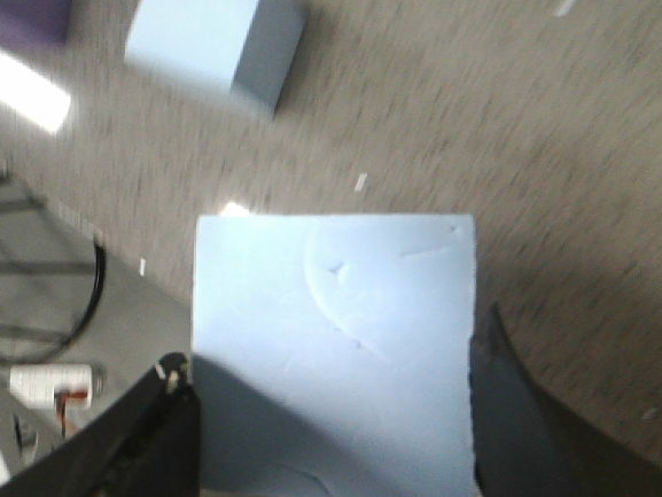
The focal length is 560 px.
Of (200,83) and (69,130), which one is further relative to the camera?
(69,130)

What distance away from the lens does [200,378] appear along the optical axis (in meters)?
0.115

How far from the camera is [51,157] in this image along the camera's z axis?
338mm

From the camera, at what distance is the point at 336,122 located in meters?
0.301

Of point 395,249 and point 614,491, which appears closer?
point 614,491

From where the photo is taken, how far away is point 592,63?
276mm

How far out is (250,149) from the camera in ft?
1.023

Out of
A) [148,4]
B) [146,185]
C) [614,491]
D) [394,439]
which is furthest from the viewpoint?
[146,185]

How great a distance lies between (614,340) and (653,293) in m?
0.028

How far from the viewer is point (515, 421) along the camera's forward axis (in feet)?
0.293

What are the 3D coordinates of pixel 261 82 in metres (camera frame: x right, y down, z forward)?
(-0.035, -0.084, 0.283)

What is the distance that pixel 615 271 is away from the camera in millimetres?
269

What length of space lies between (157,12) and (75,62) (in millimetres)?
105

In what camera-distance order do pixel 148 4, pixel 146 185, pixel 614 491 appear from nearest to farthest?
pixel 614 491
pixel 148 4
pixel 146 185

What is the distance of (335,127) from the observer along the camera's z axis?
301 mm

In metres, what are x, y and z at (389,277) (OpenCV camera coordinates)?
(0.012, 0.006, 0.115)

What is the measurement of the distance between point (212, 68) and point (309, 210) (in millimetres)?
88

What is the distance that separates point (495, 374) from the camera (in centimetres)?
9.9

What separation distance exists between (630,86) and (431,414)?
229 mm

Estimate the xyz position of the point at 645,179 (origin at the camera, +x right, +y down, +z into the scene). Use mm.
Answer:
(146, -32, 268)

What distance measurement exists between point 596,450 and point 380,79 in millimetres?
249

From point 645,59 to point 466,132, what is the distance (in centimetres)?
8.7

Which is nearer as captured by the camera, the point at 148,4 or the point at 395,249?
the point at 395,249
